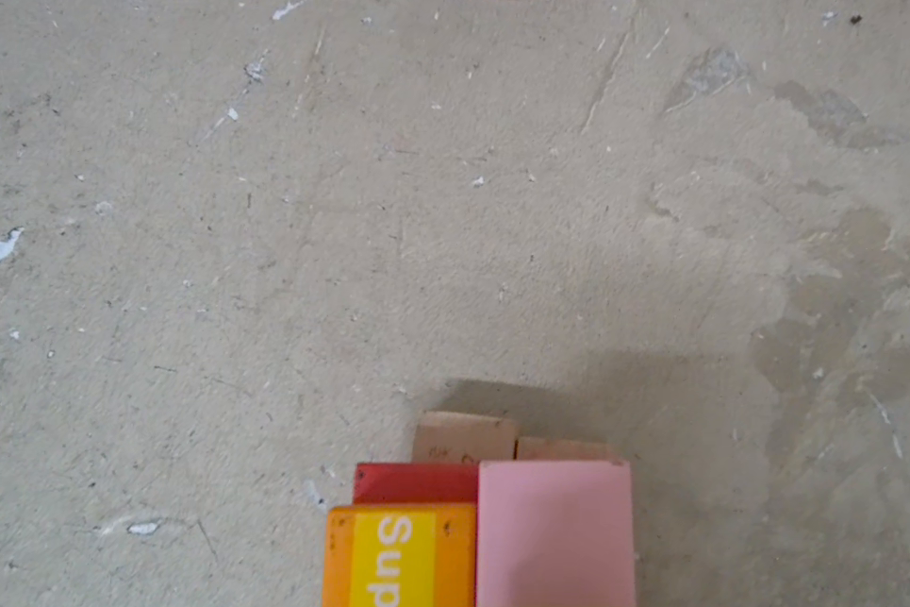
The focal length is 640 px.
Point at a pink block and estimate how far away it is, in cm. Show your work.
Location: (558, 549)
Edges: (477, 536), (633, 536)
Size in the image = 633 - 477 = 156 px
True size ~ 2.9 cm
Depth = focal length * true size / size in the image = 640 * 2.9 / 156 = 11.9 cm
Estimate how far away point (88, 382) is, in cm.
17.3
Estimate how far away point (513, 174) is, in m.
0.19
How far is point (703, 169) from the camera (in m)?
0.19
